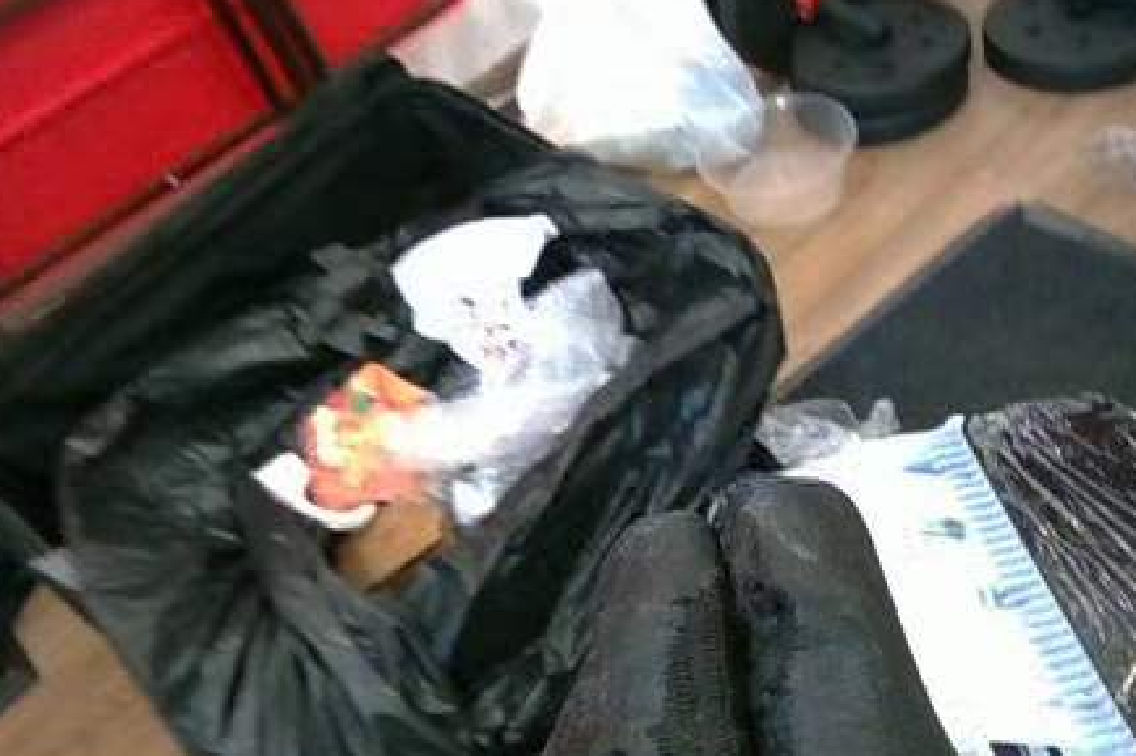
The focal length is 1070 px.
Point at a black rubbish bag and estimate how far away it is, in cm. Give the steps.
Pixel: (108, 438)
Edges: (158, 706), (536, 137)
Size in pixels = sqrt((536 - 158)^2 + (706 - 137)^2) = 683 px
Real size ≈ 49.9 cm
Distance from the camera = focal length * real size / size in pixels = 1070 * 49.9 / 683 = 78.2 cm
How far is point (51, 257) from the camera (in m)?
1.034
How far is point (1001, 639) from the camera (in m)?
0.524
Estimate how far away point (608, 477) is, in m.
0.747
